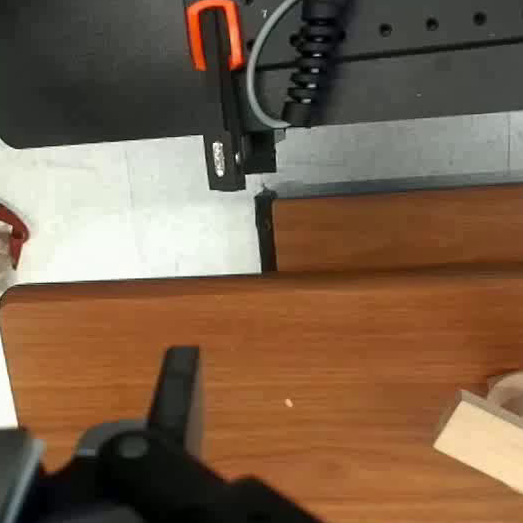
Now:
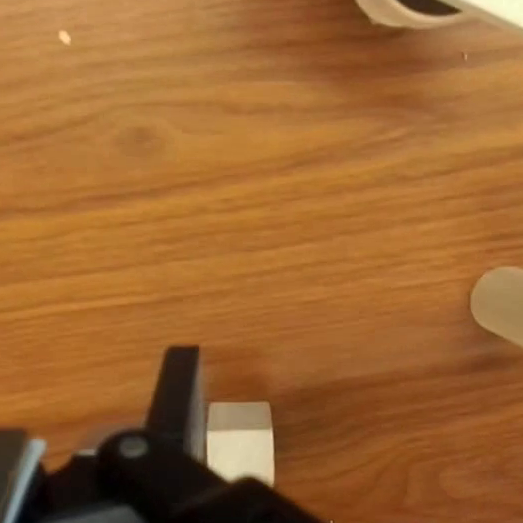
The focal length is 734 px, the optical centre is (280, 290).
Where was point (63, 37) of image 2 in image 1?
[288, 403]
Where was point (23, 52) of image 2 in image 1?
[262, 408]
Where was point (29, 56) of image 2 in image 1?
[265, 410]
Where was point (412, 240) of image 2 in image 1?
out of view
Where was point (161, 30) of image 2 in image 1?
[353, 406]
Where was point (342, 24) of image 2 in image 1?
hidden
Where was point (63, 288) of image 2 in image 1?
out of view
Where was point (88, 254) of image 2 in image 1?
out of view
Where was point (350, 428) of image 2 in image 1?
out of view
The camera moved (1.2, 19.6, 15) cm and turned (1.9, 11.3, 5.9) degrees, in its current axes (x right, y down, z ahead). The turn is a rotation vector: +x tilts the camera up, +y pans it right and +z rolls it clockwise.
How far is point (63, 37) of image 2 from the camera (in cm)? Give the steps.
In image 1: (288, 403)
Lens distortion: small
Without the rotation = (288, 403) rotated by (-1.9, -11.3, -5.9) degrees = (155, 436)
Disparity in y = 436 - 37 = 399 px
Pixels from centre = 436 - 290 = 146 px
Depth = (focal length * move down - pixels from centre * move ahead) / disparity = (734 * 19.6 - 146 * 15) / 399 = (14386.4 - 2190) / 399 = 12196.4 / 399 = 30.6 cm
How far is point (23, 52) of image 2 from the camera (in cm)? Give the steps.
In image 1: (262, 408)
Lens distortion: small
Without the rotation = (262, 408) rotated by (-1.9, -11.3, -5.9) degrees = (128, 445)
Disparity in y = 445 - 52 = 393 px
Pixels from centre = 445 - 290 = 155 px
Depth = (focal length * move down - pixels from centre * move ahead) / disparity = (734 * 19.6 - 155 * 15) / 393 = (14386.4 - 2325) / 393 = 12061.4 / 393 = 30.7 cm
